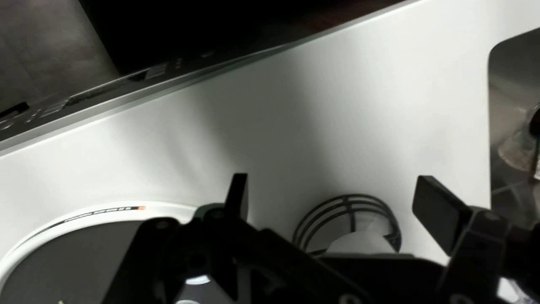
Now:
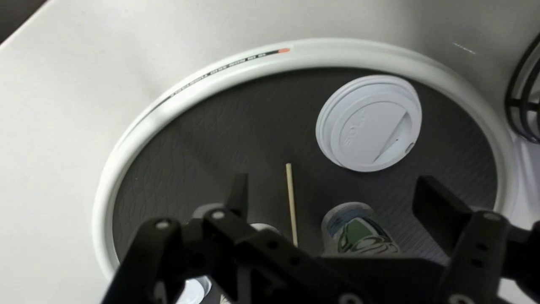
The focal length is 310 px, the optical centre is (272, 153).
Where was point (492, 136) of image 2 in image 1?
hidden
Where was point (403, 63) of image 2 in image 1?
hidden
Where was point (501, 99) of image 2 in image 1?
hidden
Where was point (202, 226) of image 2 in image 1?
on the gripper
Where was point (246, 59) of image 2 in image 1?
[118, 208]
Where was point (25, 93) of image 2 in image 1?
out of view
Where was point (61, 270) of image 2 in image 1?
out of view
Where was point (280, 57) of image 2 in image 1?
[139, 213]
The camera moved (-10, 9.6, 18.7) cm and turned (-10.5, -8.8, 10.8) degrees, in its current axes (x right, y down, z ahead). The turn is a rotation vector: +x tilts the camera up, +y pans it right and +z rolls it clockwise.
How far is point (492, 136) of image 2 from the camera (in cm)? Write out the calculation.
In image 1: hidden, so can't triangulate
Depth by eye ≈ 28.2 cm
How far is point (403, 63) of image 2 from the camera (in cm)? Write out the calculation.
In image 1: hidden, so can't triangulate
Depth by eye ≈ 23.4 cm
